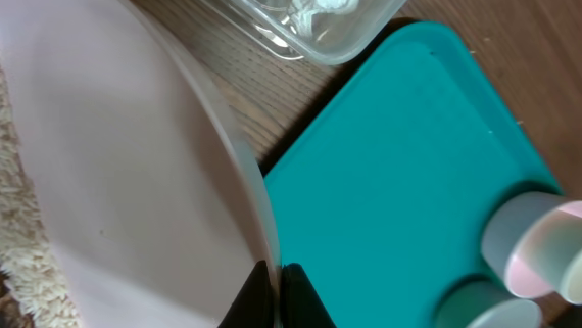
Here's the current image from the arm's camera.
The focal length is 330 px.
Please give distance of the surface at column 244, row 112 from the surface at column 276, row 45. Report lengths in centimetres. Estimated: 5 cm.
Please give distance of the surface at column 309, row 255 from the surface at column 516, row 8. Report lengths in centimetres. Estimated: 28 cm.
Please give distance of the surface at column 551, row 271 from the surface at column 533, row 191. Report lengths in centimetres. Estimated: 9 cm.
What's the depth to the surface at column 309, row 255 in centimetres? The camera is 32 cm from the surface at column 309, row 255.
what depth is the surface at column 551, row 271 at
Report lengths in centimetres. Around 31 cm.
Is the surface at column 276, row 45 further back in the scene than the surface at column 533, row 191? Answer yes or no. no
